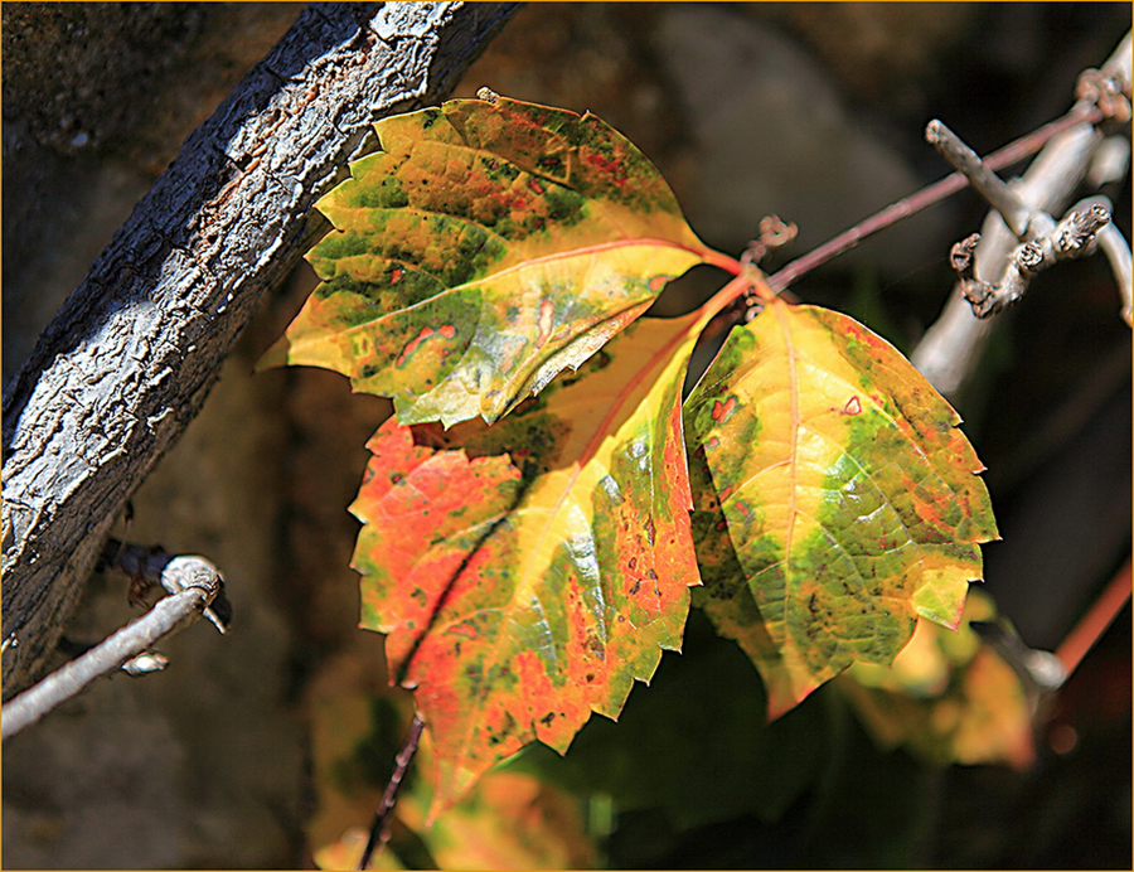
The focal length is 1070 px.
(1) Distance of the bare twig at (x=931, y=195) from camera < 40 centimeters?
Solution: Yep
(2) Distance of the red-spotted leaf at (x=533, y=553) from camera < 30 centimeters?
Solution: Yep
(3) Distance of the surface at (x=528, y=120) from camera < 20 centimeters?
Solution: Yep
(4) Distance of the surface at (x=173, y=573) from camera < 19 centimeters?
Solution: Yep
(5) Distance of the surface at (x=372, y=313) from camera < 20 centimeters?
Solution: Yep
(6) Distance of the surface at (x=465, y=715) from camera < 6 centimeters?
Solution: Nope
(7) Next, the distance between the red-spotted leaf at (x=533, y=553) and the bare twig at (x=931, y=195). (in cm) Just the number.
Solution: 8.1
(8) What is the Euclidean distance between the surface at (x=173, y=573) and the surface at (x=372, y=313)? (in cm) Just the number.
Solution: 4.7
